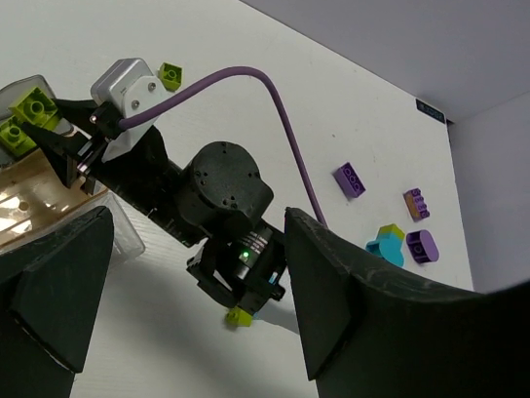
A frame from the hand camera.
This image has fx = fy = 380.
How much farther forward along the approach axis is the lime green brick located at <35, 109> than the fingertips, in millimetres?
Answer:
209 mm
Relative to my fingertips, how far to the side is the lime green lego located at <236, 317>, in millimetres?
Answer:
Right 38 mm
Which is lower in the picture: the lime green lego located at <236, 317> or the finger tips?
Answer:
The lime green lego located at <236, 317>
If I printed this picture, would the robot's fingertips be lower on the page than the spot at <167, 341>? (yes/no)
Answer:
No
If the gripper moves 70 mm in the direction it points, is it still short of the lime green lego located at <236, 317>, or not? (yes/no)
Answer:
Yes
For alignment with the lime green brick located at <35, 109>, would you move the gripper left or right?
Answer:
Left
